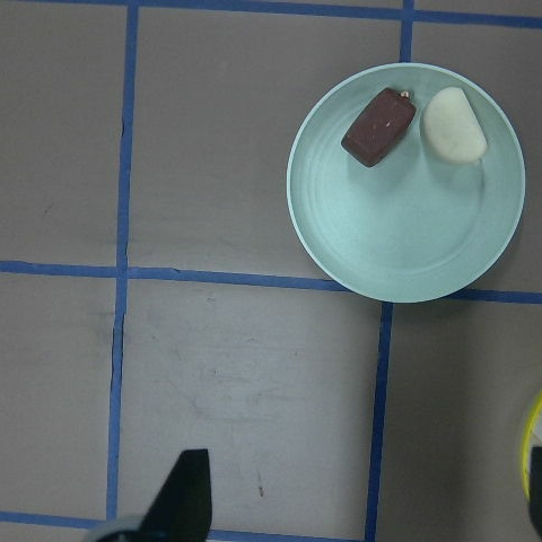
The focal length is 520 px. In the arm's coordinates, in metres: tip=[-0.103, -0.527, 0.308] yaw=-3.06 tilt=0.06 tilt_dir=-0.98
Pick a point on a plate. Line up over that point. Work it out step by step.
Plate: pixel (407, 228)
Spot straight below the gripper: (350, 318)
Offset right in the image ≈ 0.051 m
Offset up in the image ≈ 0.081 m
Image right, in the arm's axes = (cos(yaw), sin(yaw)) = (cos(-3.06), sin(-3.06)) = (-0.997, -0.082)
Image up, in the arm's axes = (-sin(yaw), cos(yaw)) = (0.082, -0.997)
Move = offset right × image right + offset up × image up = 0.051 × (-0.997, -0.082) + 0.081 × (0.082, -0.997) = (-0.044, -0.085) m
New position = tip + move = (-0.103, -0.527) + (-0.044, -0.085) = (-0.147, -0.612) m
Length of the move = √((-0.044)² + (-0.085)²) = 0.096 m
Lined up already (within 0.02 m)? 0.096 ≥ 0.02, so no
